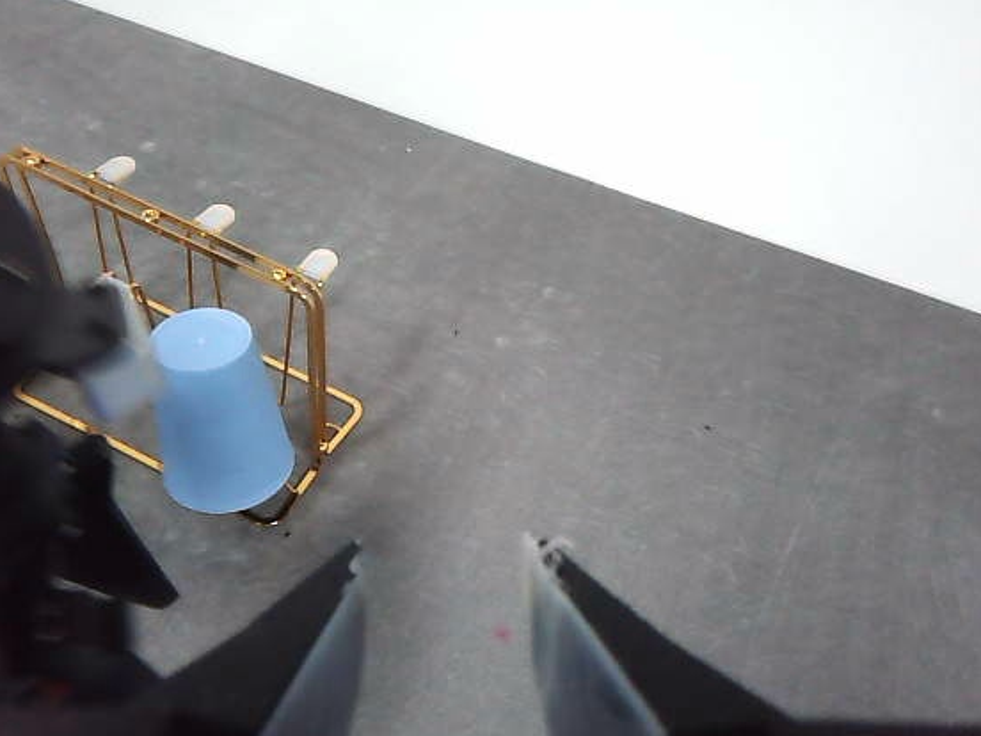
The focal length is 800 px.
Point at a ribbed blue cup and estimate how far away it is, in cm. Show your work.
Pixel: (221, 415)
Edges: (207, 308), (236, 510)
Span in the image = √((236 - 207)² + (510 - 308)²) = 204 px
Actual span ≈ 12.5 cm
Depth = focal length · actual span / span in the image = 800 · 12.5 / 204 = 49.0 cm
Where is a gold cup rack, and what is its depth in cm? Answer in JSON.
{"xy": [150, 217], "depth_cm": 46.6}
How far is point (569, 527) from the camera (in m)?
0.572
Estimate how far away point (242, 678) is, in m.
0.084
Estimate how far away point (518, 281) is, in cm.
72.8
